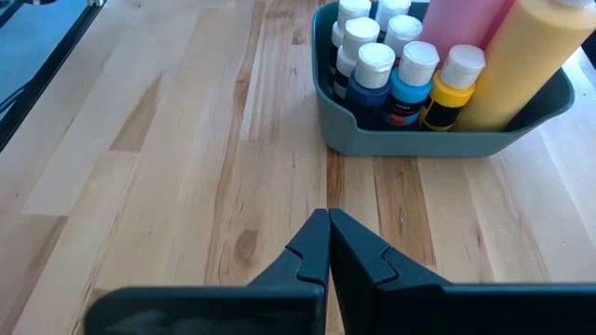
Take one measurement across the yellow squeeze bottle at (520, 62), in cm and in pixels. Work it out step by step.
Physical size ≈ 4.8 cm
Opposite edges: (494, 37), (543, 83)
Size in pixels = √((543 - 494)² + (83 - 37)²) = 67 px
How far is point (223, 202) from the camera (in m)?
0.265
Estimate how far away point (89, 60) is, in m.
0.361
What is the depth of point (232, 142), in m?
0.300
